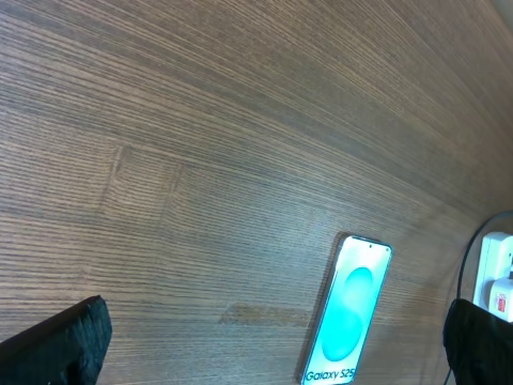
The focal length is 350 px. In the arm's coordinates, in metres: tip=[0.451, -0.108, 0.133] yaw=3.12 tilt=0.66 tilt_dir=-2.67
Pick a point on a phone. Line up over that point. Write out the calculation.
Phone: pixel (363, 255)
Spot straight below the gripper: (147, 215)
Gap right in the image ≈ 0.189 m
Gap up in the image ≈ -0.059 m
Image right, in the arm's axes = (cos(yaw), sin(yaw)) = (cos(3.12), sin(3.12)) = (-1.000, 0.022)
Image up, in the arm's axes = (-sin(yaw), cos(yaw)) = (-0.022, -1.000)
Move = gap right × image right + gap up × image up = 0.189 × (-1.000, 0.022) + (-0.059) × (-0.022, -1.000) = (-0.188, 0.063) m
Goal = tip + move = (0.451, -0.108) + (-0.188, 0.063) = (0.263, -0.045) m
Length of the move = √((-0.188)² + 0.063²) = 0.198 m
Lined up to begin with (within 0.02 m)? 0.198 ≥ 0.02, so no
